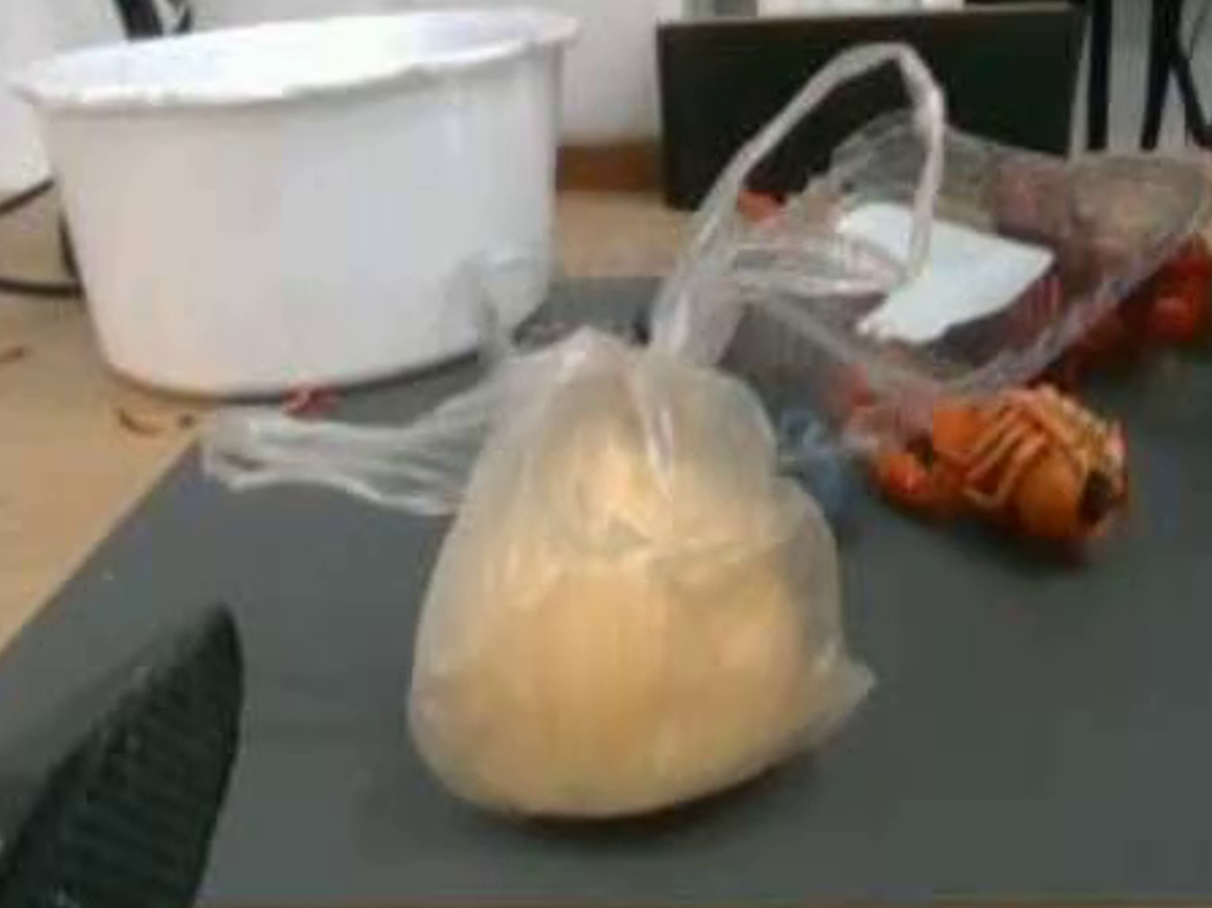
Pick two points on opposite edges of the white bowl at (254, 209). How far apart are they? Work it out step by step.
Real span ~ 18.2 cm
Endpoints: (71, 234), (550, 171)
Apparent span = sqrt((550 - 71)**2 + (234 - 171)**2) = 483 px
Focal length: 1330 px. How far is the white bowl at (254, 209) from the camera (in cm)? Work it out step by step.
Depth = focal length * real span / apparent span = 1330 * 18.2 / 483 = 50.1 cm
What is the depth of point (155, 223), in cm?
47.6
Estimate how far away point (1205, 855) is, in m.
0.255
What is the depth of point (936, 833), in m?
0.266
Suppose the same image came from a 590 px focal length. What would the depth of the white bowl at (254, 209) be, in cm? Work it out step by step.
Depth = focal length * real span / apparent span = 590 * 18.2 / 483 = 22.2 cm
